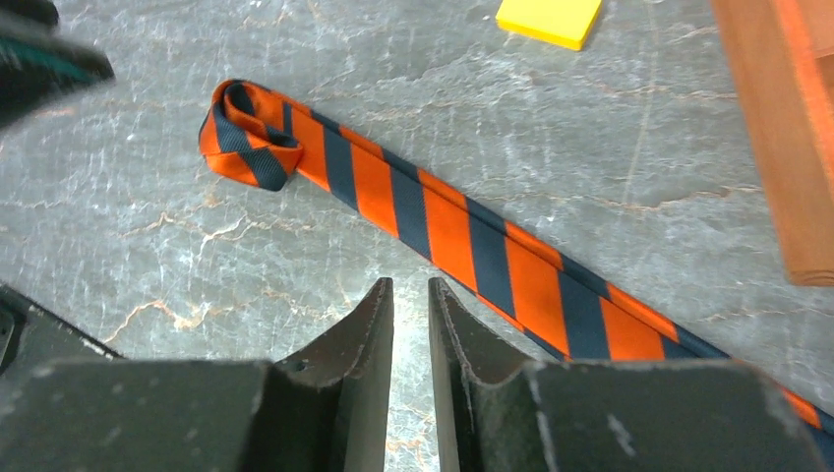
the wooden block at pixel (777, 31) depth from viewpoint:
16.7cm
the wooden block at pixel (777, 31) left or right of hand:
right
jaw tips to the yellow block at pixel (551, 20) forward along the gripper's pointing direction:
15.5cm
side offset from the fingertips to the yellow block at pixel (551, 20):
7.6cm right
